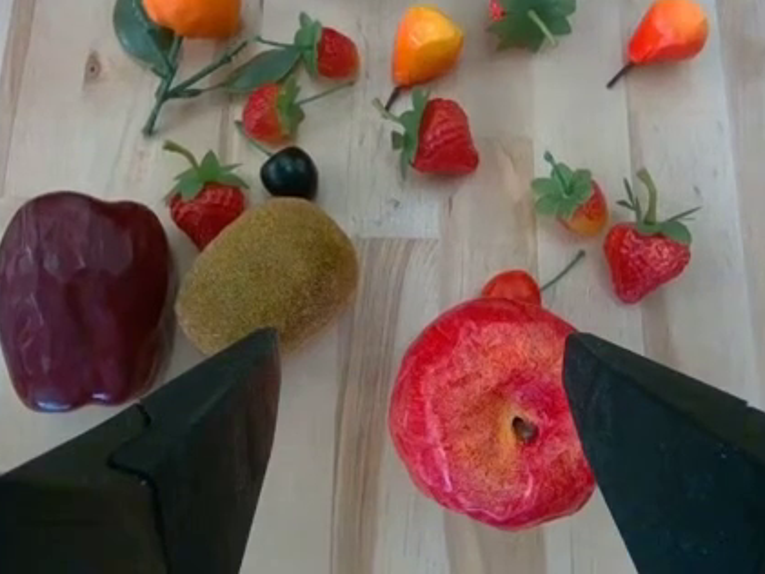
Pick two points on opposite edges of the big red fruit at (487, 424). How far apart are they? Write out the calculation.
True span ≈ 7.2 cm
Edges: (471, 300), (501, 527)
Span in the image = √((501 − 471)² + (527 − 300)²) = 229 px
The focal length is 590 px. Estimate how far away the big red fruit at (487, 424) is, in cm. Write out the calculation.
Depth = focal length × true span / span in the image = 590 × 7.2 / 229 = 18.6 cm
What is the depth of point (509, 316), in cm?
19.0
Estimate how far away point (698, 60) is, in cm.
27.4
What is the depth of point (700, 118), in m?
0.268
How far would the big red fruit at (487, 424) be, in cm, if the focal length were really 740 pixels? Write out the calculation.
Depth = focal length × true span / span in the image = 740 × 7.2 / 229 = 23.3 cm
